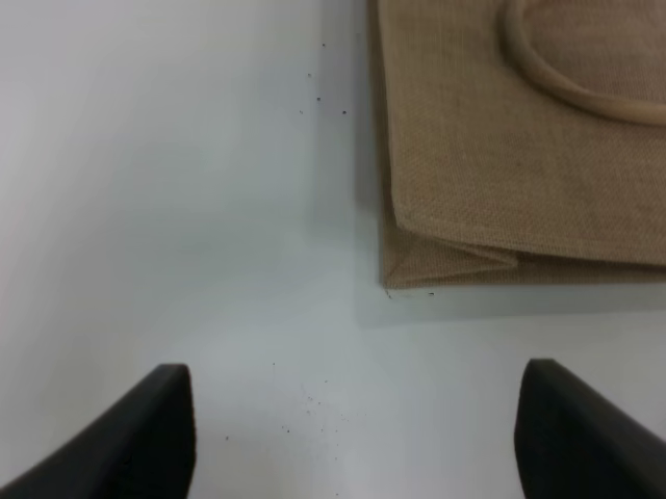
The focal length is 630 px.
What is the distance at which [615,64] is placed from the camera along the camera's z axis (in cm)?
45.6

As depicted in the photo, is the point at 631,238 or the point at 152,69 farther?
the point at 152,69

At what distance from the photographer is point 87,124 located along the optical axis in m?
0.500

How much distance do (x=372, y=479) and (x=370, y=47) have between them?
1.096ft

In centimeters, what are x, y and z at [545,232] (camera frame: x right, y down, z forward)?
(12.1, -0.7, 36.2)

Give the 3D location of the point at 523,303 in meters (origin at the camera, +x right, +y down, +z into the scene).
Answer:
(0.123, 0.037, 0.409)

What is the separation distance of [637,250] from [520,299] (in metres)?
0.077

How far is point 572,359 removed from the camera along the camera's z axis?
0.389m

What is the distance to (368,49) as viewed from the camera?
1.703 ft

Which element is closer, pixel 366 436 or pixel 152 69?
pixel 366 436

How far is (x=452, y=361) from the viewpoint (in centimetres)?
39.1

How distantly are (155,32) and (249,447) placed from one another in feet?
1.196

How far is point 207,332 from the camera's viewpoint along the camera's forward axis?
1.340 ft

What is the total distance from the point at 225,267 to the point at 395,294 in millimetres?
117

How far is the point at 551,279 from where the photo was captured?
41.0 centimetres

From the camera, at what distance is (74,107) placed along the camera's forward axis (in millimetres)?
510

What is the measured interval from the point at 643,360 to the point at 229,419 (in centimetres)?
25.2

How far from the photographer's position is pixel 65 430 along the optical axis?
38.1 centimetres

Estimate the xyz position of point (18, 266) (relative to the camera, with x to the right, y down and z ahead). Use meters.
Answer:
(-0.216, 0.015, 0.438)

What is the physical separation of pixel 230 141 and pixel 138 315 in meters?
0.151
